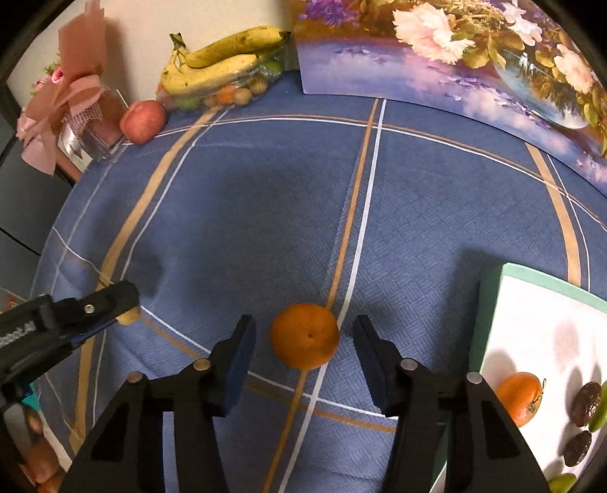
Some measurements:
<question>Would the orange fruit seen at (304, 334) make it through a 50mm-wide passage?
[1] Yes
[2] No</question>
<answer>[1] Yes</answer>
